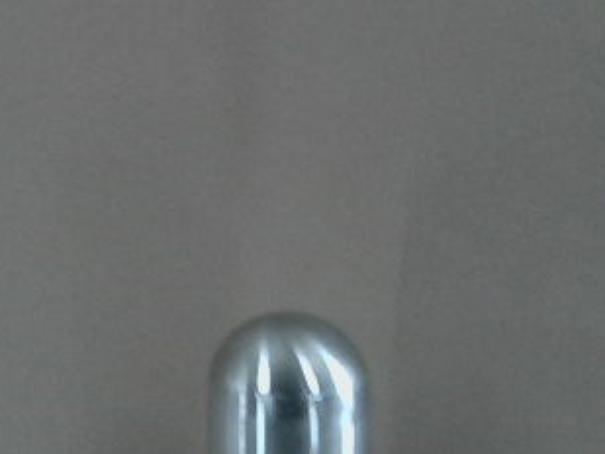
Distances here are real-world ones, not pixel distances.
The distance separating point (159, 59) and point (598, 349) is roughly 10.5 centimeters.
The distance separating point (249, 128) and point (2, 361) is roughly 7.0 centimeters.
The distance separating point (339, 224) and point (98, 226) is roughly 4.9 centimeters.
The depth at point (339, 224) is 18.4 centimeters.
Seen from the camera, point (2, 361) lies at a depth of 18.3 centimeters.
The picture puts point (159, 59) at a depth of 17.9 centimeters.
